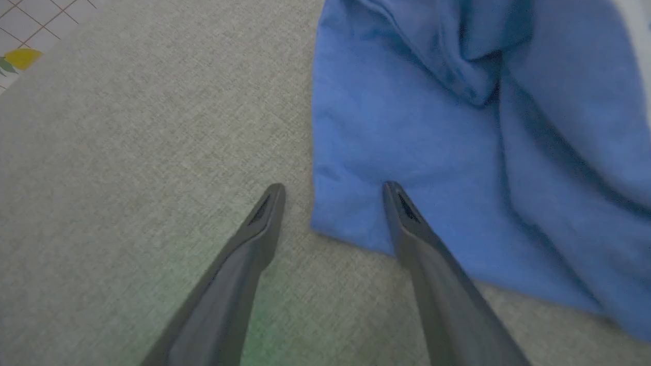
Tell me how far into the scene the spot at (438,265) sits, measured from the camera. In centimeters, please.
6.9
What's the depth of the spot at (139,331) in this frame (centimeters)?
8.2
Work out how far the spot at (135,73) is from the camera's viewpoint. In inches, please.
4.3
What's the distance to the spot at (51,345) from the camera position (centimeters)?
8.1
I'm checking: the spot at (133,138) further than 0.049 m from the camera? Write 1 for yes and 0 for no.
1
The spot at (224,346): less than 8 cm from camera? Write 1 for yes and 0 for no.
1
